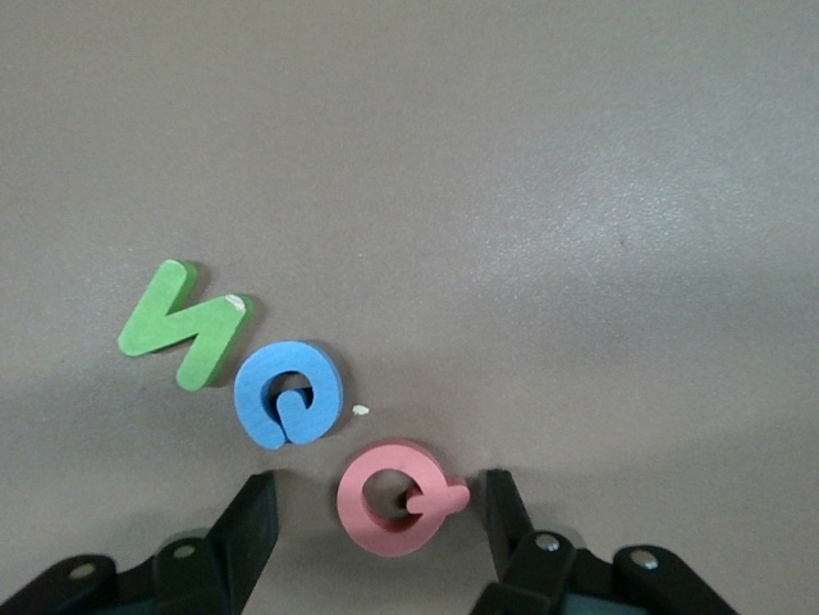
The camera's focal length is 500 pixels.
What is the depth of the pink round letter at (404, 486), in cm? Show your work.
Real size ≈ 3.3 cm
Edges: (350, 535), (434, 459)
Size in pixels = √((434 − 350)² + (535 − 459)²) = 113 px
Distance from the camera = focal length × real size / size in pixels = 500 × 3.3 / 113 = 14.6 cm
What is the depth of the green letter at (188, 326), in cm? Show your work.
Real size ≈ 3.1 cm
Edges: (140, 298), (230, 351)
Size in pixels = √((230 − 140)² + (351 − 298)²) = 104 px
Distance from the camera = focal length × real size / size in pixels = 500 × 3.1 / 104 = 14.9 cm
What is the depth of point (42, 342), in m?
0.154
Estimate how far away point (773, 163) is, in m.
0.153
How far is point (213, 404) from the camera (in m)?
0.153
